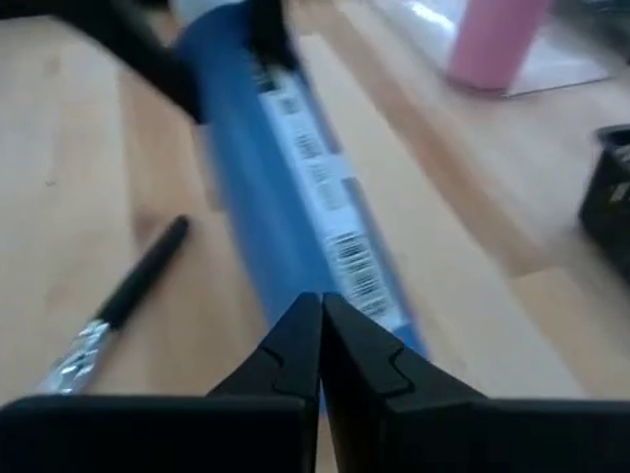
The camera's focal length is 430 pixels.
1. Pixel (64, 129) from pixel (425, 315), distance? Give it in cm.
25.3 centimeters
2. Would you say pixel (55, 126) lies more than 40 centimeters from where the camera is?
No
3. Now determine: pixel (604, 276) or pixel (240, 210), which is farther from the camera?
Pixel (604, 276)
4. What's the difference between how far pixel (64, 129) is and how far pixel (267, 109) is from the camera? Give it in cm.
13.7 centimeters
